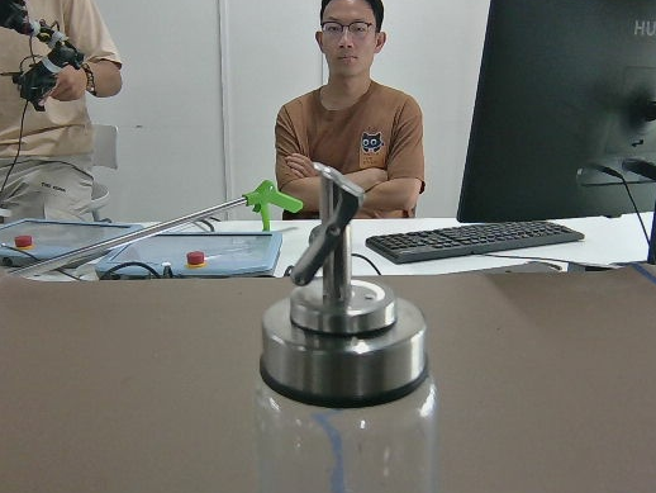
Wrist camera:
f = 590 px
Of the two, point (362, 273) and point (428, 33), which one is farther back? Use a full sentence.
Of point (362, 273) and point (428, 33), the more remote from the camera is point (428, 33).
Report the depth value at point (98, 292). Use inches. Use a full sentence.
The picture puts point (98, 292) at a depth of 25.7 inches.
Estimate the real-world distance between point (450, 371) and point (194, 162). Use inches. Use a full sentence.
Going straight from point (450, 371) to point (194, 162) covers 89.3 inches.
